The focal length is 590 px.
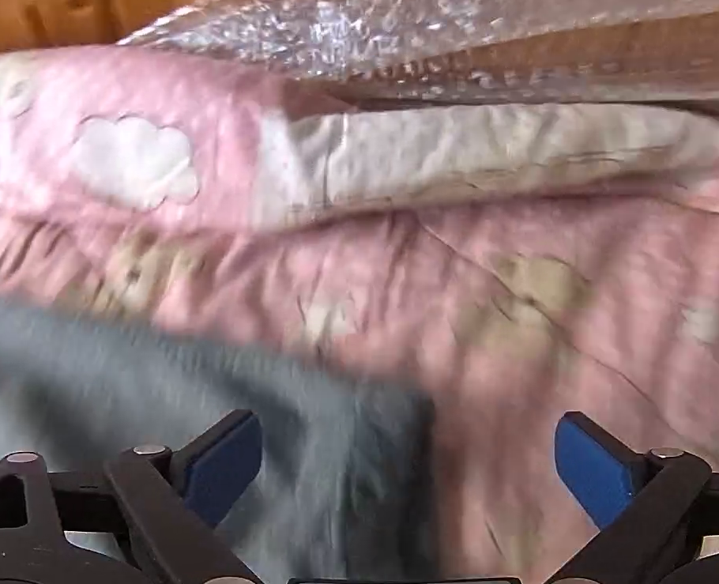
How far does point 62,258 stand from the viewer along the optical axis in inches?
9.29

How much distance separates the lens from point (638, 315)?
0.230 metres

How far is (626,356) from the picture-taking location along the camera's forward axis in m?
0.224

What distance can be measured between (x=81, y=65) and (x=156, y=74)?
0.131 feet

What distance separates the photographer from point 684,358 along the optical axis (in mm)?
223

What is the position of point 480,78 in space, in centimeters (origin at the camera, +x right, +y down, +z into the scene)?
(4.9, -8.8, 22.9)

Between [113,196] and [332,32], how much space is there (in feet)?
0.371

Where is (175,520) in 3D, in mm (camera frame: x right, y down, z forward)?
(-26, 31, 74)

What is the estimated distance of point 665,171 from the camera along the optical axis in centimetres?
23.7

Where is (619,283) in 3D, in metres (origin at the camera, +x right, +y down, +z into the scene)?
(0.110, -0.004, 0.234)

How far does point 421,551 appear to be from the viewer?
0.185m

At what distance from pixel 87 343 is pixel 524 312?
177 mm

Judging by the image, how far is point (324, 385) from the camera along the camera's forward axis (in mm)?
213

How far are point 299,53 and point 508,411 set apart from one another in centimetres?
16.7

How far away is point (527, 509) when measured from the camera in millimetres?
199

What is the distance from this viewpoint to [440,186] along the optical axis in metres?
0.234

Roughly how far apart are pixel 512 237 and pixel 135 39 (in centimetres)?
18.8

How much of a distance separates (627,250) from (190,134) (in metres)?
0.194
